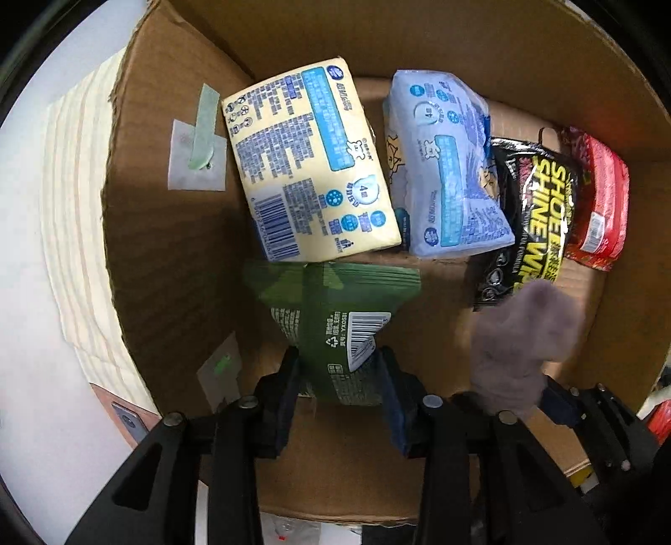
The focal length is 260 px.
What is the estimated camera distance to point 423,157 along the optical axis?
10.7 cm

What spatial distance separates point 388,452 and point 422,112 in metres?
0.209

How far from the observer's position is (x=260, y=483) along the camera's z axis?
12.2 centimetres

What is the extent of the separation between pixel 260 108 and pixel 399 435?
15.1 centimetres

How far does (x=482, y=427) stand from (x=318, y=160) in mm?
127

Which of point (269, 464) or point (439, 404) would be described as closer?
point (439, 404)

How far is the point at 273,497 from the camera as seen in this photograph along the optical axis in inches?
4.49

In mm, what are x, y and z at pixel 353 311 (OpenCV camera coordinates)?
(9, 13, 118)

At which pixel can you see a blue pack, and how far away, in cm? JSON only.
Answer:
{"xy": [449, 168], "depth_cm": 10.5}

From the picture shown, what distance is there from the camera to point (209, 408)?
107mm

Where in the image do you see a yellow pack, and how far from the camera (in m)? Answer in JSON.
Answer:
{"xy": [310, 164], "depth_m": 0.113}

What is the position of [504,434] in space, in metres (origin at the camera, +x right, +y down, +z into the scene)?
(0.051, 0.045, 0.054)

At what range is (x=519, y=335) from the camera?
0.263 ft

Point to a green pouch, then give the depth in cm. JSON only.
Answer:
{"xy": [335, 319], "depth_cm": 11.9}

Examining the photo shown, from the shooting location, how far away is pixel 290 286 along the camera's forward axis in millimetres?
124

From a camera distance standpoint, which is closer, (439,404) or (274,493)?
(439,404)

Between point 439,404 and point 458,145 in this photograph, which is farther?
point 458,145

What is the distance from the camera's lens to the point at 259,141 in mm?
110

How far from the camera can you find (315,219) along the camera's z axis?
0.122m

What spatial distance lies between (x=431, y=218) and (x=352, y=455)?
0.519ft
